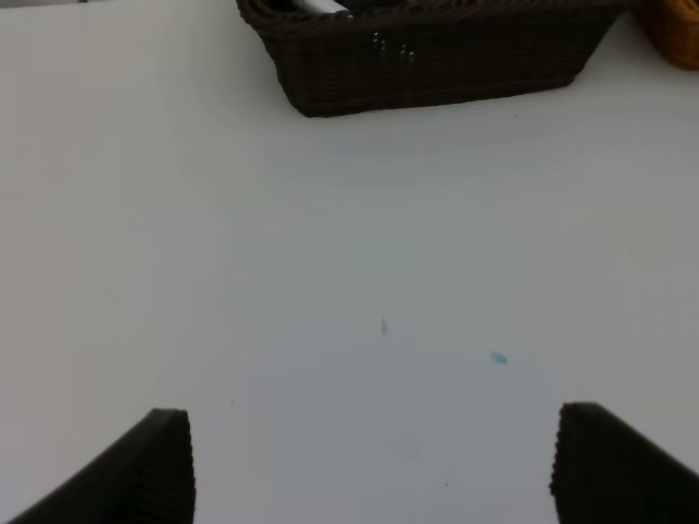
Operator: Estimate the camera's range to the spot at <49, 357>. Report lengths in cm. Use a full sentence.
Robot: The spot at <49, 357> lies at roughly 36.4cm from the camera.
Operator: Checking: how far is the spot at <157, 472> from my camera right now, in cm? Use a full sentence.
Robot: Seen from the camera, the spot at <157, 472> lies at a depth of 9.9cm.
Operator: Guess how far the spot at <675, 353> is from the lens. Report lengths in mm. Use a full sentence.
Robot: The spot at <675, 353> appears at a camera distance of 353mm.
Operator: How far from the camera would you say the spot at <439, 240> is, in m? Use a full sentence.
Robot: The depth of the spot at <439, 240> is 0.404m.
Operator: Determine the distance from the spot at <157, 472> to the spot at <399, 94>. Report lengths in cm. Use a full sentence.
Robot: The estimated distance from the spot at <399, 94> to the spot at <157, 472> is 38.9cm.
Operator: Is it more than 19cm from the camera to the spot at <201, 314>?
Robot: yes
